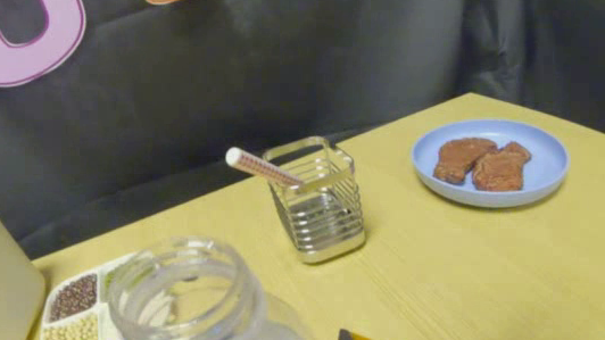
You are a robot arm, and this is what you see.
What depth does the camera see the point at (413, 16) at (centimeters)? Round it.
70 centimetres
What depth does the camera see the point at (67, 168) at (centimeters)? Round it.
54 centimetres
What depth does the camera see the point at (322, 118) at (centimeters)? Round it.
70 centimetres
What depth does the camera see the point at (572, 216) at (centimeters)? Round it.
32 centimetres
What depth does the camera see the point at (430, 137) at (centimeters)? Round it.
49 centimetres
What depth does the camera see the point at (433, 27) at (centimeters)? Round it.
72 centimetres
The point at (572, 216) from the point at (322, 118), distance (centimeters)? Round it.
49 centimetres
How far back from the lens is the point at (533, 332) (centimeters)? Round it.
21 centimetres
